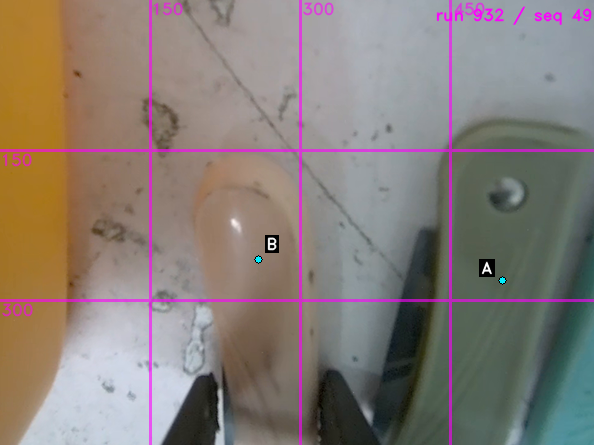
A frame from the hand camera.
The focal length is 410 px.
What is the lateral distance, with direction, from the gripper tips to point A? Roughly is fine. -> 4 centimeters right
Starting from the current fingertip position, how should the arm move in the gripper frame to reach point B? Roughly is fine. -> 0 centimeters left, 4 centimeters up, 0 centimeters back
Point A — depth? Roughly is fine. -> 7 centimeters
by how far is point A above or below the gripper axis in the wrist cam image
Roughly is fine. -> 4 centimeters up
